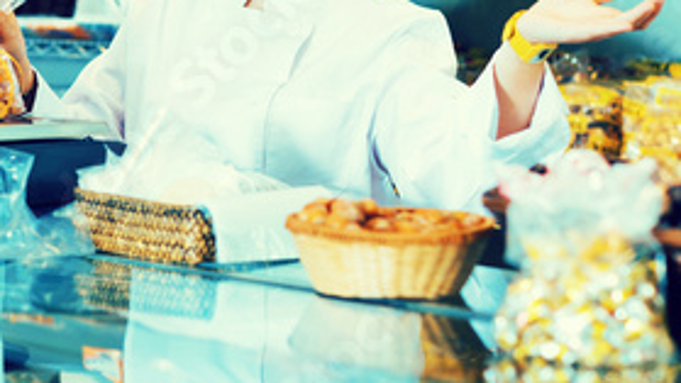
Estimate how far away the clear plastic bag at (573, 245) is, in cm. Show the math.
Edges: (584, 149), (584, 366)
Real size ≈ 16.1 cm
Apparent size = 366 - 149 = 217 px
Focal length ≈ 1270 px
Distance = focal length × real size / apparent size = 1270 × 16.1 / 217 = 94.2 cm
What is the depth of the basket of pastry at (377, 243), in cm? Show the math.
Edges: (286, 229), (485, 242)
Real size ≈ 17.3 cm
Apparent size = √((485 - 286)² + (242 - 229)²) = 199 px
Distance = focal length × real size / apparent size = 1270 × 17.3 / 199 = 110.4 cm
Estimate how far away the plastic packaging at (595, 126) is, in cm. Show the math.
Edges: (607, 86), (607, 159)
Real size ≈ 14.0 cm
Apparent size = 159 - 86 = 73 px
Distance = focal length × real size / apparent size = 1270 × 14.0 / 73 = 243.6 cm
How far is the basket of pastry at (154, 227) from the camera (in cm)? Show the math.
Edges: (84, 220), (215, 242)
Real size ≈ 14.0 cm
Apparent size = √((215 - 84)² + (242 - 220)²) = 133 px
Distance = focal length × real size / apparent size = 1270 × 14.0 / 133 = 133.7 cm
